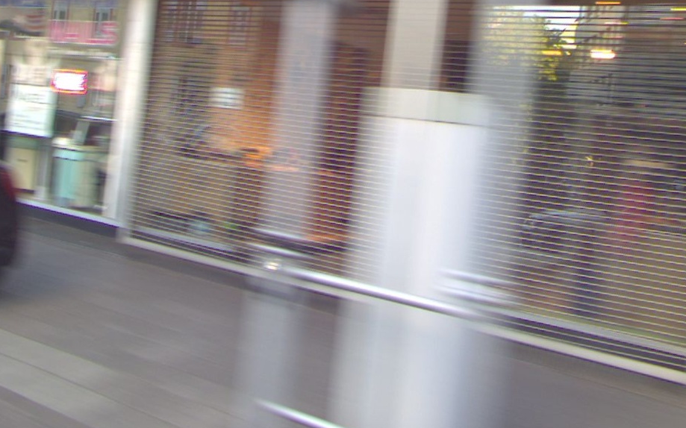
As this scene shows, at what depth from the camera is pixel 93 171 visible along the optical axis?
29.5 feet

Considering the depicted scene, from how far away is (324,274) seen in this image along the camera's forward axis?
25.8 ft

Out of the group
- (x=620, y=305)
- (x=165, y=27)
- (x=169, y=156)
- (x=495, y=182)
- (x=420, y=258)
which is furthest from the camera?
(x=169, y=156)

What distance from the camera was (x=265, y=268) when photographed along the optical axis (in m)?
7.69

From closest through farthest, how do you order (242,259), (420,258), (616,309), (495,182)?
(495,182), (420,258), (616,309), (242,259)

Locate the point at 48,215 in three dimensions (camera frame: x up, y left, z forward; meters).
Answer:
(0.00, 3.63, 9.00)

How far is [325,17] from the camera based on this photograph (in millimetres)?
2855

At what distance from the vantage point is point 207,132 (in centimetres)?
761

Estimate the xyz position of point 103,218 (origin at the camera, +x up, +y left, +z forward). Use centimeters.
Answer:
(-5, 290, 886)

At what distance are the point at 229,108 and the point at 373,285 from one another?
227 cm

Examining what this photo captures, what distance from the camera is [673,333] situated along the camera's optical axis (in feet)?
18.9

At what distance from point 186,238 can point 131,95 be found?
175cm

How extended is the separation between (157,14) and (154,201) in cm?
205

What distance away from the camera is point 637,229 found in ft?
19.6

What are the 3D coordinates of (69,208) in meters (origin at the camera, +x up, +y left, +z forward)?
(0.07, 3.31, 8.83)

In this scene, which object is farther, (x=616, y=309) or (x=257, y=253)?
(x=257, y=253)

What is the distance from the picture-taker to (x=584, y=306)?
5.75 metres

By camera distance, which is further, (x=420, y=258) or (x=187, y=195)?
(x=187, y=195)

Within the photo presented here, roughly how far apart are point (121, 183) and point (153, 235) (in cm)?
79

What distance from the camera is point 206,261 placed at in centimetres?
758

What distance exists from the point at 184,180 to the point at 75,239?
4.46 ft

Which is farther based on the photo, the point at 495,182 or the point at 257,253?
the point at 257,253

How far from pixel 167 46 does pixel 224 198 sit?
5.91ft
